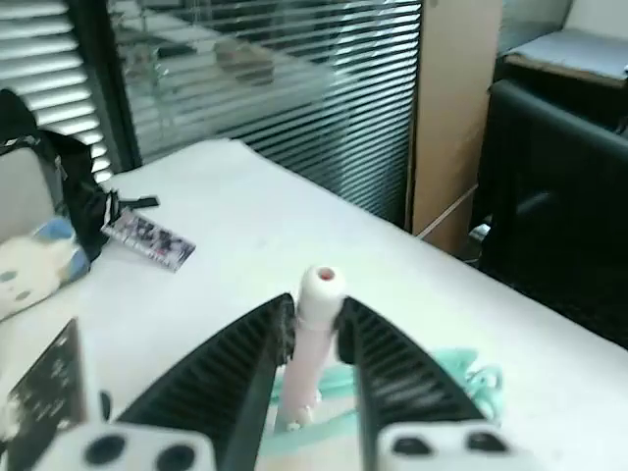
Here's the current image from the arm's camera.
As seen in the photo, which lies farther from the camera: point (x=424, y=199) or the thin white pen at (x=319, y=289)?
point (x=424, y=199)

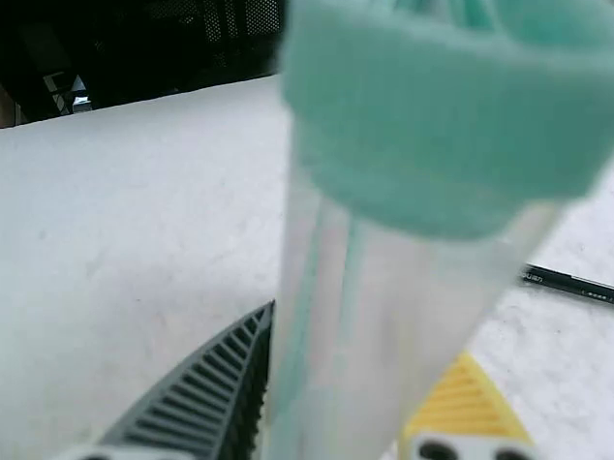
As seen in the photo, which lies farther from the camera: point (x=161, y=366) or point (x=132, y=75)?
point (x=132, y=75)

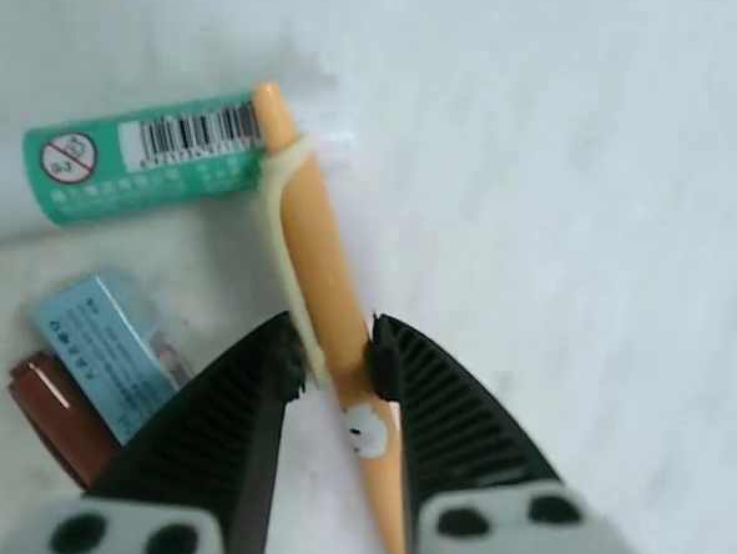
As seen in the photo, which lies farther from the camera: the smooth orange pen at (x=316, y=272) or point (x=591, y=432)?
point (x=591, y=432)

